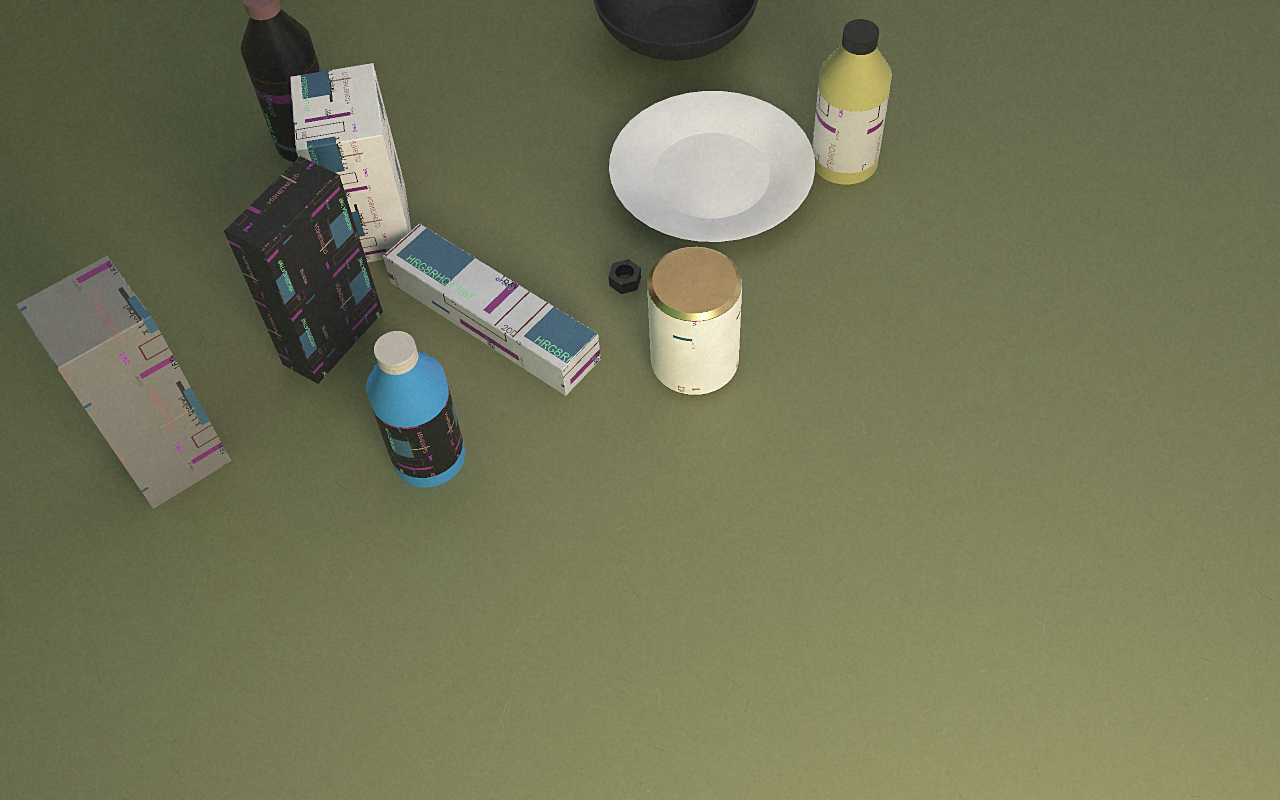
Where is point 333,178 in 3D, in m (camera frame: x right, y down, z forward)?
(-0.235, -0.170, 1.031)

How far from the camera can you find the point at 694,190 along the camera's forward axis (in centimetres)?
124.0

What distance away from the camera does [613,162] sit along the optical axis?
1243 millimetres

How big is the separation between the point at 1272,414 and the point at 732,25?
2.060 feet

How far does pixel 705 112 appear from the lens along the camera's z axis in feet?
4.21

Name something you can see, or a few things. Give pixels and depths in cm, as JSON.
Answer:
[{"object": "plate", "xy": [712, 166], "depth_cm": 125.6}, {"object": "bottle", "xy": [273, 65], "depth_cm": 118.3}]

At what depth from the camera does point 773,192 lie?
48.46 inches

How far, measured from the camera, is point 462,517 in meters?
1.06

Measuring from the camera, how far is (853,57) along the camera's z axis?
1140mm

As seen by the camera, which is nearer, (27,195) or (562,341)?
(562,341)

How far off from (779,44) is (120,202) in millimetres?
657

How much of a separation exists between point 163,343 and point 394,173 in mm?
272

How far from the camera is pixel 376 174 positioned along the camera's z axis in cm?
112.4

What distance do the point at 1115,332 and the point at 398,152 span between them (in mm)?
675

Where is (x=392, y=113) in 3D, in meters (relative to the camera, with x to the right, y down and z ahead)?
(-0.242, -0.280, 1.316)

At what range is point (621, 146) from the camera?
4.120 ft

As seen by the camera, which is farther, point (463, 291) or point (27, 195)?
point (27, 195)

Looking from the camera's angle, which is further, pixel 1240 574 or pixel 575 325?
pixel 575 325
